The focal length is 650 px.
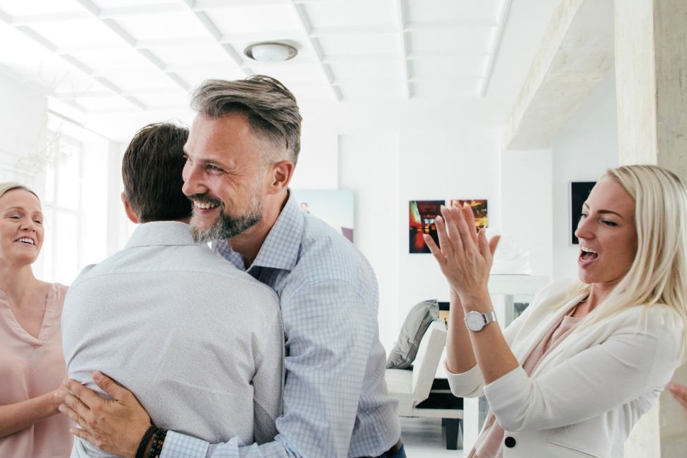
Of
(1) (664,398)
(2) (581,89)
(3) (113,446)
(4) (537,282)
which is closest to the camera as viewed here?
(3) (113,446)

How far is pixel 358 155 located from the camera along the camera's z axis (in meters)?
9.74

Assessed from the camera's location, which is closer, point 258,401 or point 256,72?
point 258,401

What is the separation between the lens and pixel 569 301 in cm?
172

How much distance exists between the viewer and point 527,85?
7.18m

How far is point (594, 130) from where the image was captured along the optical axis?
910 centimetres

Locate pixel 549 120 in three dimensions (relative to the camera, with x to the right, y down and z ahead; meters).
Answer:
(2.30, -1.21, 7.64)

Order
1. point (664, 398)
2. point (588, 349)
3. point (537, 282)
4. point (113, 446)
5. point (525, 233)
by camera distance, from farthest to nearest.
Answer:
point (525, 233) → point (537, 282) → point (664, 398) → point (588, 349) → point (113, 446)

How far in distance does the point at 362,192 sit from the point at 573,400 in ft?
27.3

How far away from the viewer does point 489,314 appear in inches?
56.7

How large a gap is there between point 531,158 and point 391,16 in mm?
4166

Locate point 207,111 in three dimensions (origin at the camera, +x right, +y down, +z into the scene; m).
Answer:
(-0.26, -0.22, 1.22)

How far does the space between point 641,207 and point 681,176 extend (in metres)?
1.23

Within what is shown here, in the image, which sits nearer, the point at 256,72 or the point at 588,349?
the point at 588,349

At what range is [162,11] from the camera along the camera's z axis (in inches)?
218

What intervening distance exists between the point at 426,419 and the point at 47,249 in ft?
18.7

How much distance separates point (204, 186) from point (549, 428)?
0.91 m

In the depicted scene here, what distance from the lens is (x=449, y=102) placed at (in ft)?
26.9

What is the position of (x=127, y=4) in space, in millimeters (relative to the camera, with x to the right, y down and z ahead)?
(-1852, -1926, 5454)

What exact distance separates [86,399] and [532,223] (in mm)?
8541

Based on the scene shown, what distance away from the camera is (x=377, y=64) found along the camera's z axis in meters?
6.93

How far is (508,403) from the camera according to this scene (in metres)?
1.38

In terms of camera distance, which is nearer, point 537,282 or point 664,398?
point 664,398
